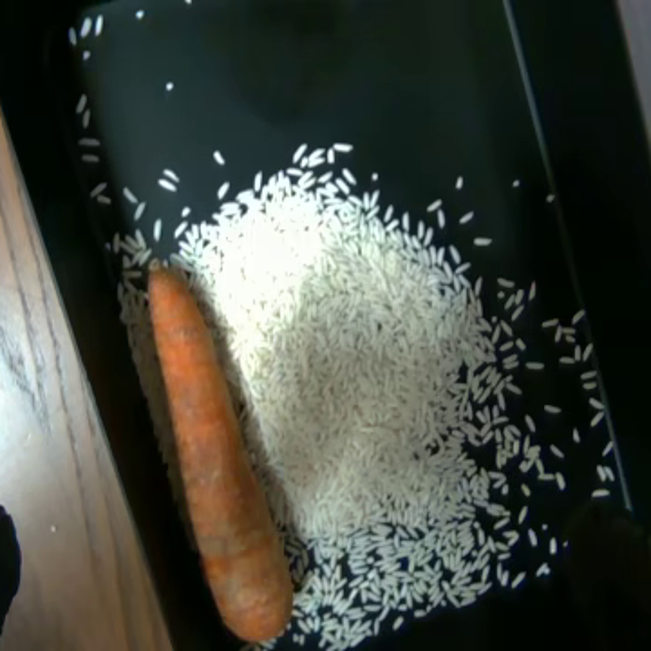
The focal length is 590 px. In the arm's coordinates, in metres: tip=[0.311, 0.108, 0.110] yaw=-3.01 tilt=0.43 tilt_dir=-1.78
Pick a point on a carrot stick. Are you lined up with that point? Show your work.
Carrot stick: at (245, 566)
Going straight down, the gripper lands at: (238, 412)
Offset right in the picture ≈ 0.002 m
Offset up in the picture ≈ -0.048 m
Picture right, in the arm's axes = (cos(yaw), sin(yaw)) = (cos(-3.01), sin(-3.01)) = (-0.991, -0.131)
Picture up, in the arm's axes = (-sin(yaw), cos(yaw)) = (0.131, -0.991)
Move = offset right * picture right + offset up * picture up = 0.002 * (-0.991, -0.131) + (-0.048) * (0.131, -0.991) = (-0.008, 0.047) m
Target = tip + move = (0.311, 0.108) + (-0.008, 0.047) = (0.303, 0.155) m
Distance to move = sqrt((-0.008)^2 + 0.047^2) = 0.048 m
Lined up (within 0.02 m)? 0.048 >= 0.02, so no
